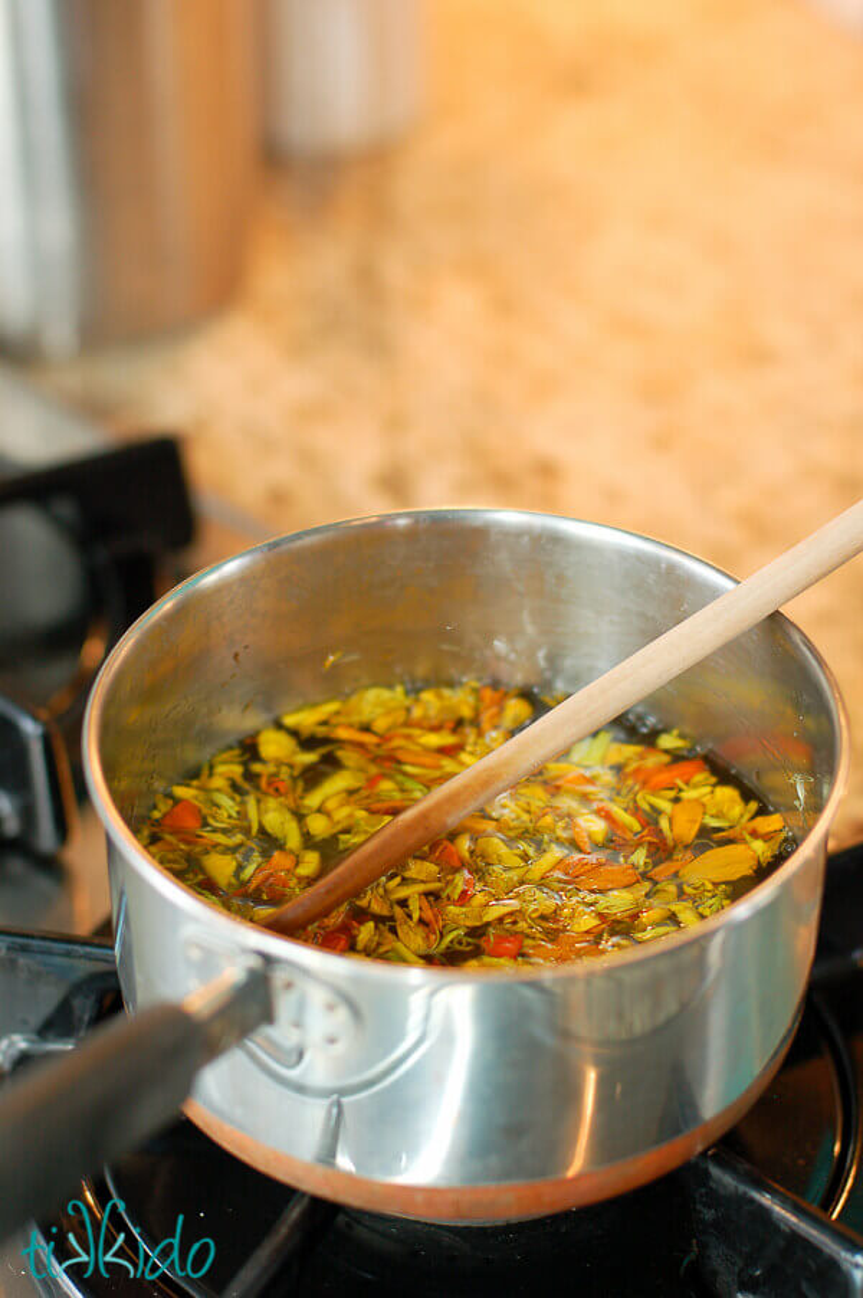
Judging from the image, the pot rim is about 7 in long.
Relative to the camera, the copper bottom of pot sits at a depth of 20 in.
